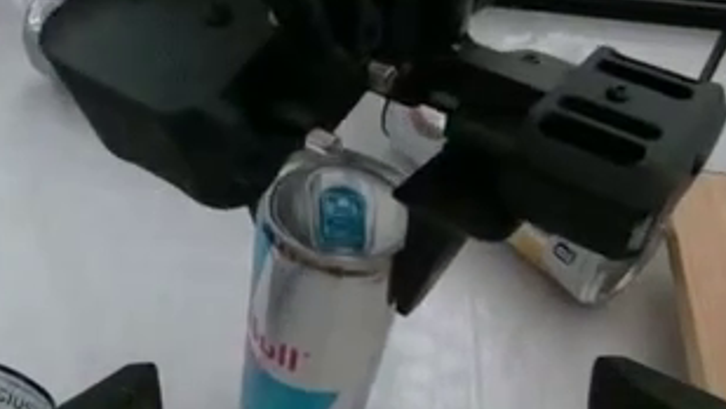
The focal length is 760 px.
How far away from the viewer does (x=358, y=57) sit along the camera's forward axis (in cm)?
16.7

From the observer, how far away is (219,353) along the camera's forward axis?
0.355m

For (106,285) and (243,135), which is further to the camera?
(106,285)

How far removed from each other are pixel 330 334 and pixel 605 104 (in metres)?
0.119

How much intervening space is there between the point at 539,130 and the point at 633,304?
0.265m

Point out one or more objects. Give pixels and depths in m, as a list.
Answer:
- blue can [313,332]: 0.246 m

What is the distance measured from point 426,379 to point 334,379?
0.103 meters

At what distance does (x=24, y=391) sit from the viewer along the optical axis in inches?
10.96

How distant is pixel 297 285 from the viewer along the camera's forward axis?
0.772 ft

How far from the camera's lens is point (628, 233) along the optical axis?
0.158 meters

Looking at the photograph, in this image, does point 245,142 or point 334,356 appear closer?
point 245,142

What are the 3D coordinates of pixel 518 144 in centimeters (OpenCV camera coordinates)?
(3.3, -1.2, 16.7)

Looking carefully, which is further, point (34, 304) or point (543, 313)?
point (543, 313)

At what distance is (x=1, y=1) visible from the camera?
549mm

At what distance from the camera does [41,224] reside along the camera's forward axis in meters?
0.402

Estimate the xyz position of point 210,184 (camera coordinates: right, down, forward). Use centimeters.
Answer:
(-3.0, -0.4, 14.8)

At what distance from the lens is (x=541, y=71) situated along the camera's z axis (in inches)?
7.26

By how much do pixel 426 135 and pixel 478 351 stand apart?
0.120 m
